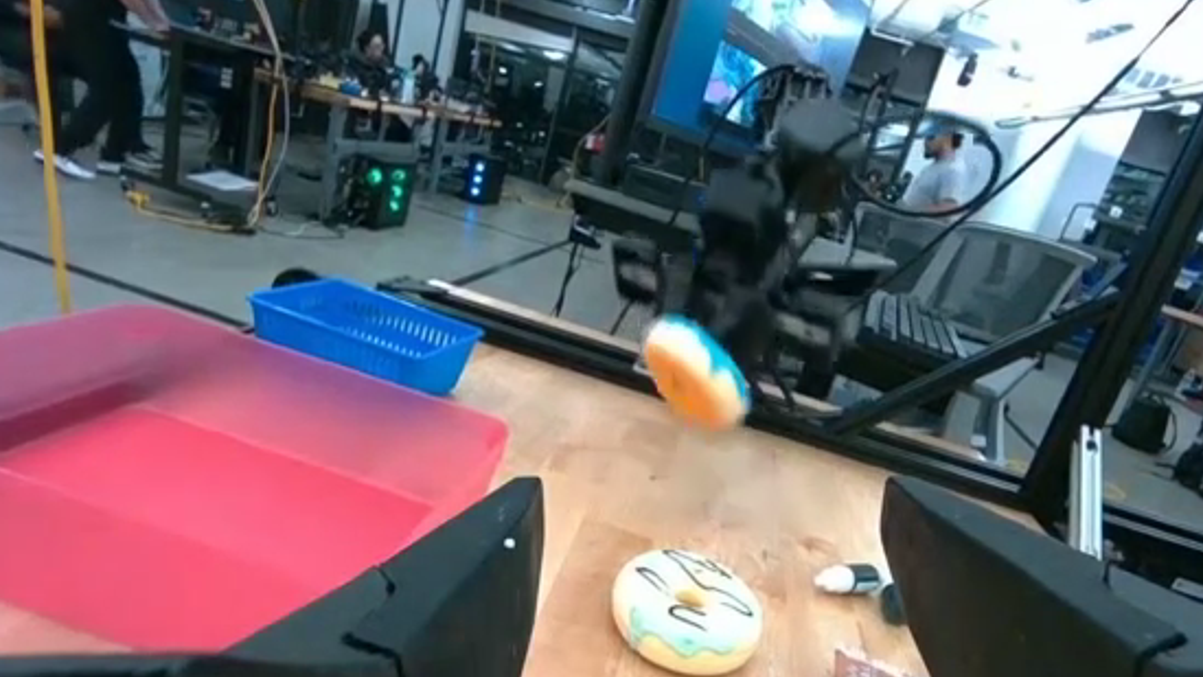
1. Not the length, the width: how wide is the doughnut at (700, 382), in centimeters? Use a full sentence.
To fit around the doughnut at (700, 382), the fingers should spread 5.3 cm.
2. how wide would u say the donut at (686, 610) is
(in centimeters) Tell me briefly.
The donut at (686, 610) is roughly 8.0 cm across.
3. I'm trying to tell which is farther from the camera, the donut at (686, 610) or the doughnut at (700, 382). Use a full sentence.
Ranking the donut at (686, 610) and the doughnut at (700, 382) by depth, the farther comes out as the doughnut.
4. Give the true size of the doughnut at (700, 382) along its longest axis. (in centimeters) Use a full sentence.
The longest measurement of the doughnut at (700, 382) is around 8.6 cm.
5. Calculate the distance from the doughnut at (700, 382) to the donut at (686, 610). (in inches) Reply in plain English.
Straight-line distance, the doughnut at (700, 382) to the donut at (686, 610): 6.0 in.
